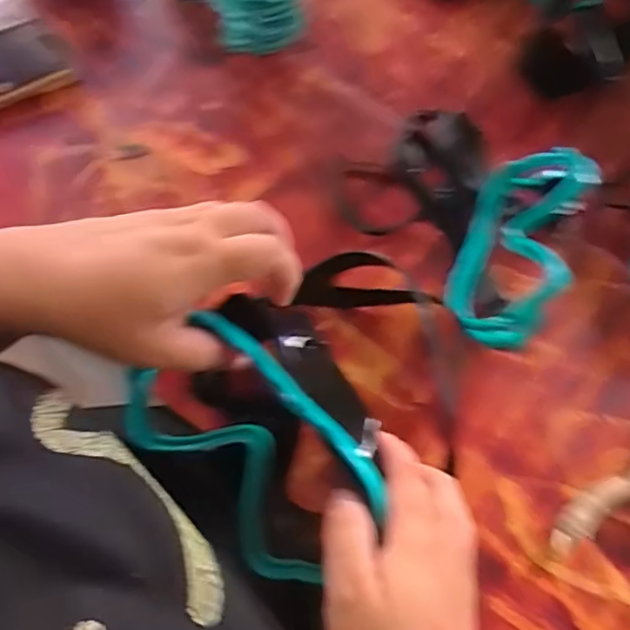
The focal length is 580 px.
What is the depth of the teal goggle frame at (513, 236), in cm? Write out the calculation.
Endpoints: (564, 148), (489, 347)
True size ≈ 16.1 cm
Size in pixels = √((564 - 489)² + (347 - 148)²) = 213 px
Depth = focal length · true size / size in pixels = 580 · 16.1 / 213 = 43.8 cm
